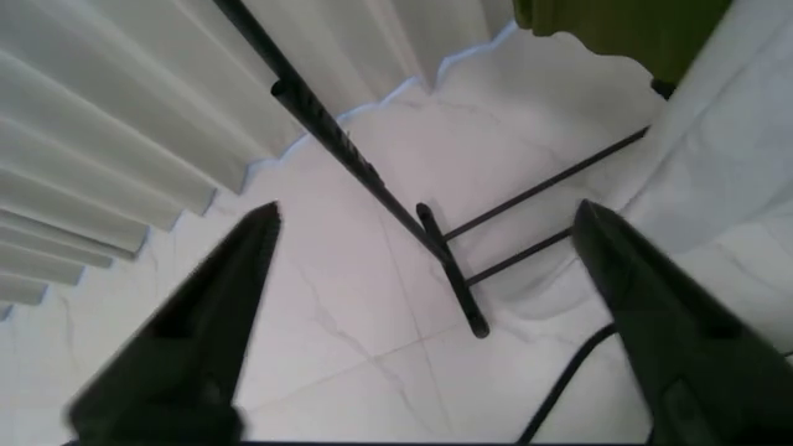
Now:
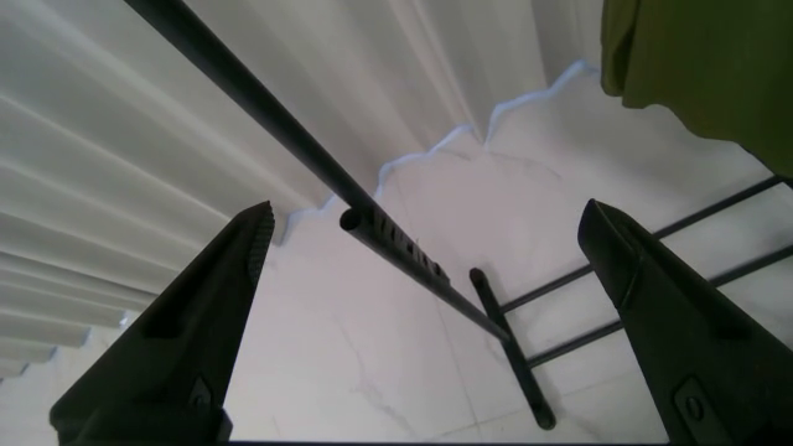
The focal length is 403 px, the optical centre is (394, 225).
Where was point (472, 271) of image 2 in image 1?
[418, 206]
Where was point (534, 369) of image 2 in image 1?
[471, 287]
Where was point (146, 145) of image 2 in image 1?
[101, 84]
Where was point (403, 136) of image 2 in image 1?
[355, 86]
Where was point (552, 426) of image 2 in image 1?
[486, 335]
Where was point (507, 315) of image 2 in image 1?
[449, 242]
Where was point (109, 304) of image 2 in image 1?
[67, 256]
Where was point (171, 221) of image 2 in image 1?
[129, 165]
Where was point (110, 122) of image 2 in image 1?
[62, 56]
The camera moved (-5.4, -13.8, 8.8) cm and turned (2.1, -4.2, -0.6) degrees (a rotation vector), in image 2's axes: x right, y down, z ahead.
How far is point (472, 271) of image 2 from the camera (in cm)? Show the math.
In image 1: (418, 206)
Lens distortion: small
With the camera's turn undone = (418, 206) rotated by (-2.1, 4.2, 0.6) degrees = (448, 221)
Disparity in y = 221 − 271 = -50 px
Pixels from centre = 221 − 225 = -4 px
Depth = (focal length × move down − pixels from centre × move ahead) / disparity = (403 × (-13.8) − (-4) × 8.8) / (-50) = (-5561.4 − (-35.2)) / (-50) = -5526.2 / (-50) = 110.5 cm
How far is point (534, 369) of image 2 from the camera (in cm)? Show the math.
In image 1: (471, 287)
Lens distortion: small
With the camera's turn undone = (471, 287) rotated by (-2.1, 4.2, 0.6) degrees = (502, 304)
Disparity in y = 304 − 369 = -65 px
Pixels from centre = 304 − 225 = 79 px
Depth = (focal length × move down − pixels from centre × move ahead) / disparity = (403 × (-13.8) − 79 × 8.8) / (-65) = (-5561.4 − 695.2) / (-65) = -6256.6 / (-65) = 96.3 cm
